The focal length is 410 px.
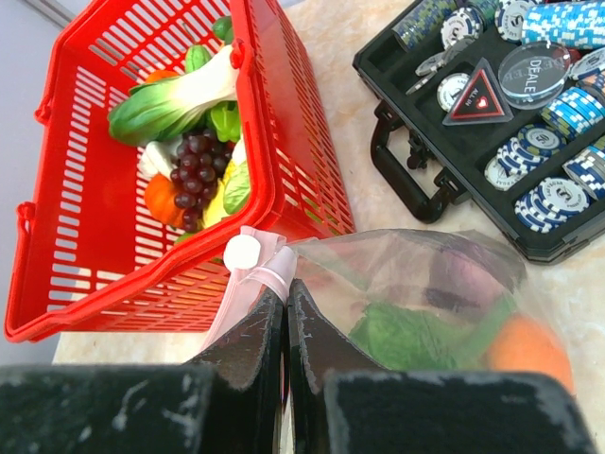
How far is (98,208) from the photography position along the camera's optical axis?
1.656 ft

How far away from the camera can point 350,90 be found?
0.57 m

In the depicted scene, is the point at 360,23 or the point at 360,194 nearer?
the point at 360,194

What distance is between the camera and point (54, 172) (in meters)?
0.48

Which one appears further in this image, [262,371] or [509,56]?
[509,56]

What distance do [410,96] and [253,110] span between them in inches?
9.20

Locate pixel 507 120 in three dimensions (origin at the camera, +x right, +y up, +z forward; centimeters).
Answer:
(19.3, 10.0, 38.6)

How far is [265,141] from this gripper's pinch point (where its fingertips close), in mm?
153

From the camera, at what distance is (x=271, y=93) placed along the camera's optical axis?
1.191 feet

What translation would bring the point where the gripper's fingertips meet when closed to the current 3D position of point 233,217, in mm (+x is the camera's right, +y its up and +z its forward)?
(-38, 28, 111)

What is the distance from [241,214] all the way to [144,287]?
0.10 metres

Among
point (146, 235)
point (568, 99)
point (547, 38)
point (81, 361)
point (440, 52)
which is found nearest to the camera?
point (568, 99)

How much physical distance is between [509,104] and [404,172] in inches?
4.83

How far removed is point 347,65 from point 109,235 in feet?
1.31

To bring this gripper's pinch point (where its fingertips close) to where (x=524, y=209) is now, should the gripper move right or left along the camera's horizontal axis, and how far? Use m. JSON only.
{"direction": "right", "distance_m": 0.195}

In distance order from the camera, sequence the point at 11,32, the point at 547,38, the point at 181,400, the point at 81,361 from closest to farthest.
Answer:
the point at 181,400, the point at 547,38, the point at 81,361, the point at 11,32

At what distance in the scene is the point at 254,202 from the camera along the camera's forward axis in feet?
0.85

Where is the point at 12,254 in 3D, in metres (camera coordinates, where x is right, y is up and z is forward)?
(-0.540, -0.052, 0.747)

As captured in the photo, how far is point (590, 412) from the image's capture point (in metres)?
0.32

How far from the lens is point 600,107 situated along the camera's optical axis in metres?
0.34

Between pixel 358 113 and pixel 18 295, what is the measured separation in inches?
17.43

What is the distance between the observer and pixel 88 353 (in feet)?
2.28

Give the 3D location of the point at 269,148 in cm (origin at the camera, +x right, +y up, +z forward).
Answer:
(-2.3, 5.4, 28.5)

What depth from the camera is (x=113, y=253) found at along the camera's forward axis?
49.6 cm

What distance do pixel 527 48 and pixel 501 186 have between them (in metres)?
0.13

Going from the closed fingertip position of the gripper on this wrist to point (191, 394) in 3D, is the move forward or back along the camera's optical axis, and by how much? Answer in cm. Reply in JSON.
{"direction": "back", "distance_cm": 11.7}

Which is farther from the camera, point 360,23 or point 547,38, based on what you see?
point 360,23
